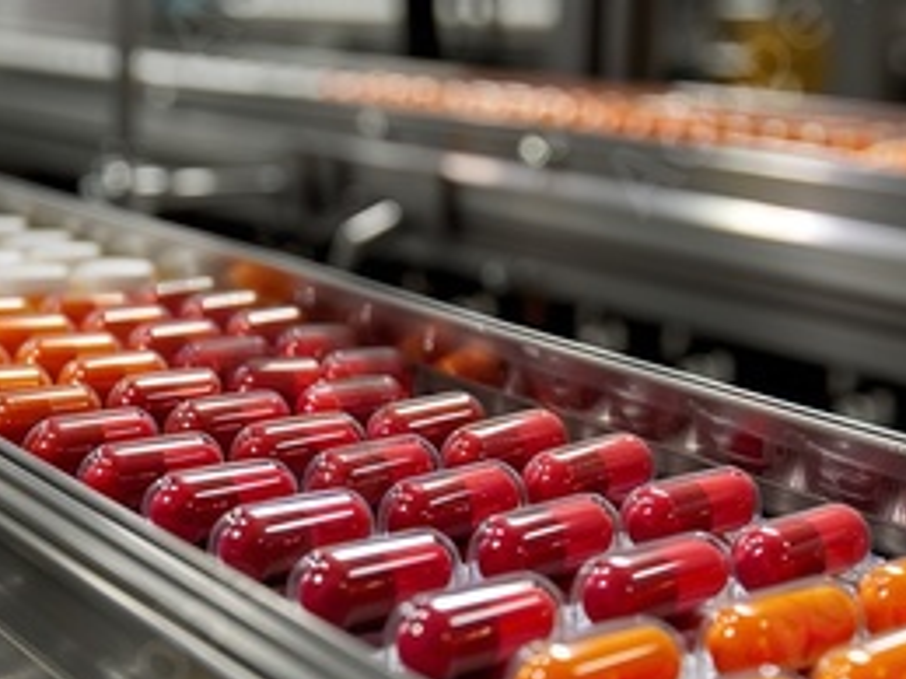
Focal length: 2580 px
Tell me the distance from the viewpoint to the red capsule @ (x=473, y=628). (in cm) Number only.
30.8
